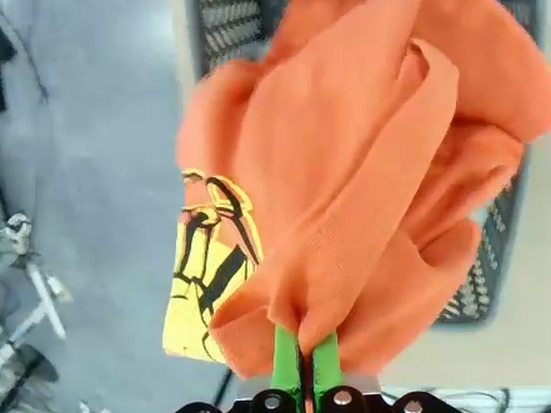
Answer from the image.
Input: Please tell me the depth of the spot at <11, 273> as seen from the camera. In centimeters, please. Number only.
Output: 210.5
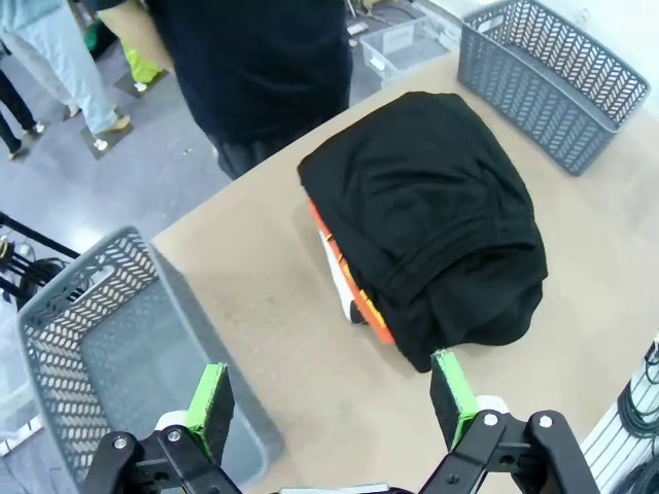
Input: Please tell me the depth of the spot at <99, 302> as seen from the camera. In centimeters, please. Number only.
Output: 43.1
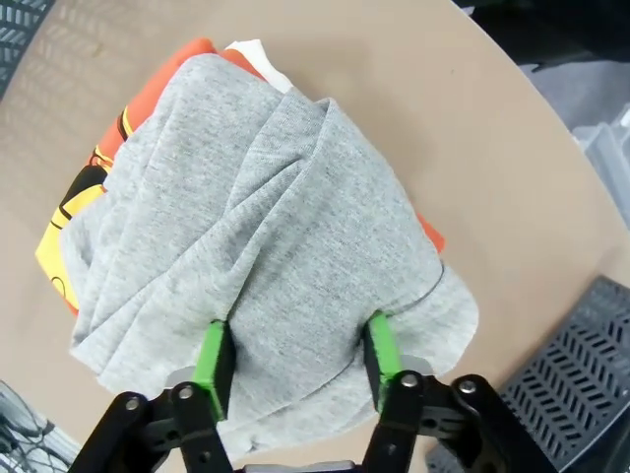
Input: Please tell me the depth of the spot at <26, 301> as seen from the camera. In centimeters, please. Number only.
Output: 27.0
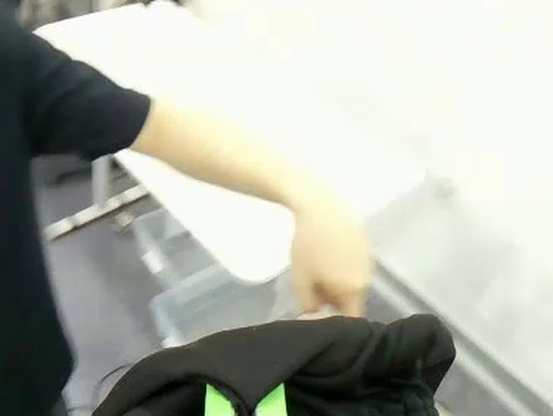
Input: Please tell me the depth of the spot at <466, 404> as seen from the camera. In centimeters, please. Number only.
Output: 184.7
